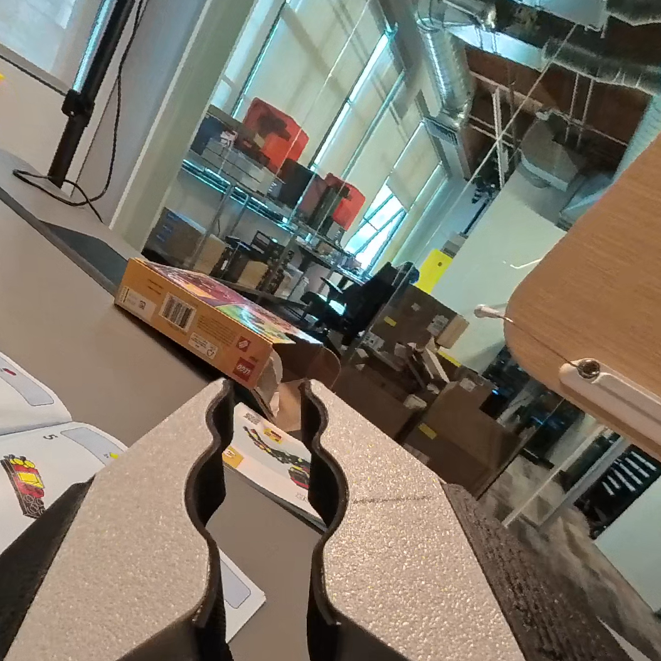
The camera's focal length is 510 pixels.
Operator: Give the depth of the spot at pixel column 76, row 6 relative to the camera. Report lengths in meters. Leave out the unit.
Robot: 3.09
Operator: How far is the spot at pixel column 118, row 414 from the spot at pixel column 76, row 6? Report lengths in meters. Leave out the unit.
Robot: 3.59
Operator: How far into the scene is the spot at pixel column 426, row 527, counting from the camera? Report lengths in meters. Leave out the unit.
Robot: 0.08
Operator: distance camera the spot at pixel column 234, row 32
Report lengths in meters. Leave out the unit.
Robot: 3.53
Operator: How far does the camera sit from the spot at pixel column 357, row 401? Report lengths in meters. Leave out the unit.
Robot: 2.96
Operator: What distance is the spot at pixel column 118, row 414 from the camera at? Report lengths in meters. Leave out the unit.
Robot: 0.28
